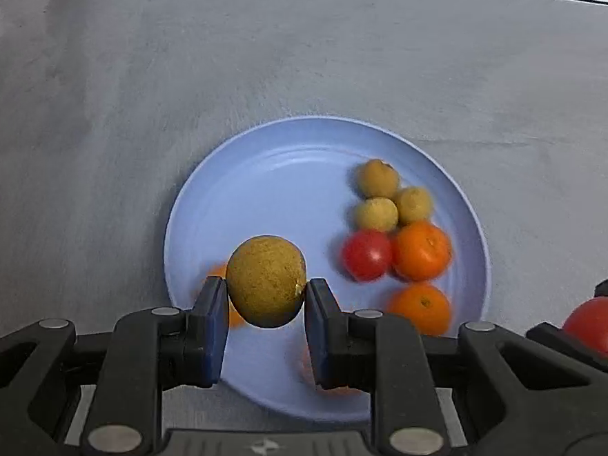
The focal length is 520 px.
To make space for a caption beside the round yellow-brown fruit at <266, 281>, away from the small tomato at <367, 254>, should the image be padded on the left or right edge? left
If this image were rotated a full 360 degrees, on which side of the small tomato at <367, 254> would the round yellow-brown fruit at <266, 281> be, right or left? left
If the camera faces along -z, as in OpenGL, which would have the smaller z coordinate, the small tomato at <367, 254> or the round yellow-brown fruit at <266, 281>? the small tomato
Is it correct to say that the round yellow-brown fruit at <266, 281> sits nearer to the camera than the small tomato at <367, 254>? yes
